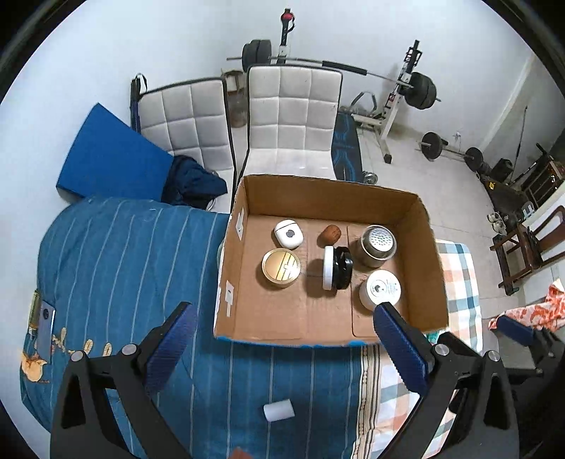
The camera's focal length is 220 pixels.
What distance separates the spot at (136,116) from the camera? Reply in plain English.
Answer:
Around 610mm.
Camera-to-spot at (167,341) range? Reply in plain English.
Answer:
It's about 75mm away.
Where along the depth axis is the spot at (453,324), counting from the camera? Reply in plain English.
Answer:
The depth is 348mm.
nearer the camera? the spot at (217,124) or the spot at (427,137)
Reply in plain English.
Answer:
The spot at (217,124) is the nearer one.
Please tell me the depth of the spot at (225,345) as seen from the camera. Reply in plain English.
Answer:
Approximately 325mm.
